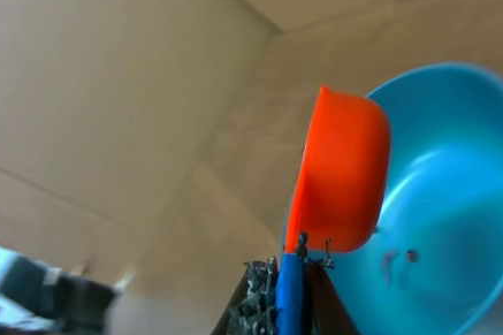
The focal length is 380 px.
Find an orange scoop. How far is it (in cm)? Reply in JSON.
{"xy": [341, 182], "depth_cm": 12.3}
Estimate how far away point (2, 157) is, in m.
0.766
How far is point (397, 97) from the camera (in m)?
0.244
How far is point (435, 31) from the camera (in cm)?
42.1
